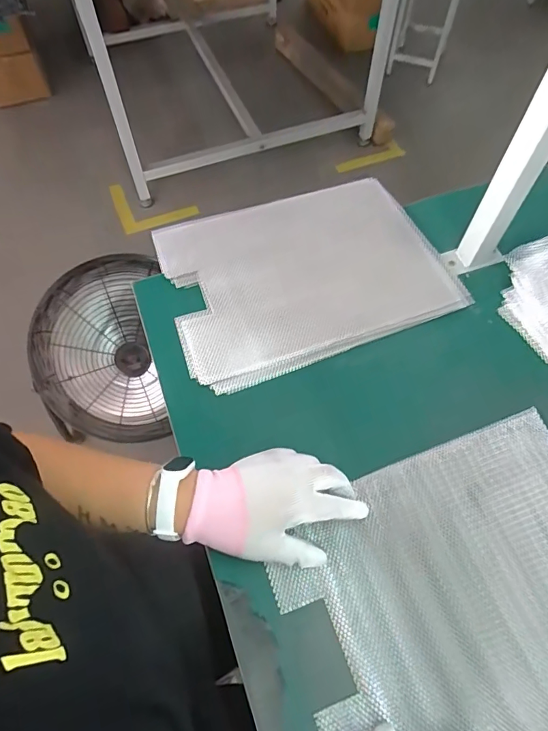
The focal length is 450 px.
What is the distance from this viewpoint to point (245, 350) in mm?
528

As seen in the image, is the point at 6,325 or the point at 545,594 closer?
the point at 545,594

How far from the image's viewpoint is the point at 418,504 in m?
0.452

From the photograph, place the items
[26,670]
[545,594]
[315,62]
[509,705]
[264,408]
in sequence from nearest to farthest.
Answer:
[26,670]
[509,705]
[545,594]
[264,408]
[315,62]

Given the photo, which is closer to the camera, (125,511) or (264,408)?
(125,511)

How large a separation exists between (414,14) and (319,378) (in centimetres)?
202.6

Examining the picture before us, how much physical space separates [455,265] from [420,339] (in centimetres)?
13.2

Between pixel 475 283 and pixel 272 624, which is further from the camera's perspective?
pixel 475 283

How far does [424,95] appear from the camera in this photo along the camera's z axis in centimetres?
202.9

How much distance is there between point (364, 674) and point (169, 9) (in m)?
2.707

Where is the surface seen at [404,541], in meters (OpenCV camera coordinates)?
(0.128, 0.173, 0.443)

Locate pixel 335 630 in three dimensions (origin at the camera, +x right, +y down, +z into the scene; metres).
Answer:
(0.055, 0.236, 0.403)

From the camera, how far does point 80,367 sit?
101.6 centimetres

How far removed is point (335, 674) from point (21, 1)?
1711 mm

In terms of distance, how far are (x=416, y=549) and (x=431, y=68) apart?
2.149 meters

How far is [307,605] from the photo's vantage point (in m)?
0.411

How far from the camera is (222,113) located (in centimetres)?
196.3

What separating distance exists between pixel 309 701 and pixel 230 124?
2.099m

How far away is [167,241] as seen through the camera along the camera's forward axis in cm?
62.3

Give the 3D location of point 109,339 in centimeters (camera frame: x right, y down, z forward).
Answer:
(-37.2, -5.9, 102.2)

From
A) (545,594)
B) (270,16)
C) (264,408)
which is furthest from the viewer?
(270,16)

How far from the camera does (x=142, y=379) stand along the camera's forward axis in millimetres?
1054

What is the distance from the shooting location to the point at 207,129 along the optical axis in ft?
6.599
